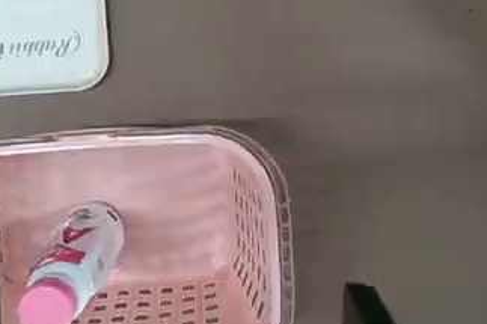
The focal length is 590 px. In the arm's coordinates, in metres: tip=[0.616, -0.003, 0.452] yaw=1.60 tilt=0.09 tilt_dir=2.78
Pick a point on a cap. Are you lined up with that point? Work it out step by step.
Cap: at (47, 305)
Where the gripper would land: (190, 132)
Error right in the picture ≈ -0.098 m
Error up in the picture ≈ -0.102 m
Picture right, in the arm's axes = (cos(yaw), sin(yaw)) = (cos(1.60), sin(1.60)) = (-0.029, 1.000)
Picture up, in the arm's axes = (-sin(yaw), cos(yaw)) = (-1.000, -0.029)
Move = error right * picture right + error up * picture up = -0.098 * (-0.029, 1.000) + (-0.102) * (-1.000, -0.029) = (0.105, -0.095) m
Goal = tip + move = (0.616, -0.003) + (0.105, -0.095) = (0.721, -0.098) m
Length of the move = sqrt(0.105^2 + (-0.095)^2) = 0.142 m
Lined up (within 0.02 m)? 0.142 >= 0.02, so no
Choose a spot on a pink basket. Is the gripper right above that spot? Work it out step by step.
Pink basket: at (195, 308)
Where the gripper would land: (190, 132)
Error right in the picture ≈ 0.005 m
Error up in the picture ≈ -0.160 m
Picture right, in the arm's axes = (cos(yaw), sin(yaw)) = (cos(1.60), sin(1.60)) = (-0.029, 1.000)
Picture up, in the arm's axes = (-sin(yaw), cos(yaw)) = (-1.000, -0.029)
Move = error right * picture right + error up * picture up = 0.005 * (-0.029, 1.000) + (-0.160) * (-1.000, -0.029) = (0.160, 0.010) m
Goal = tip + move = (0.616, -0.003) + (0.160, 0.010) = (0.776, 0.007) m
Length of the move = sqrt(0.160^2 + 0.010^2) = 0.160 m
Lined up (within 0.02 m)? 0.160 >= 0.02, so no
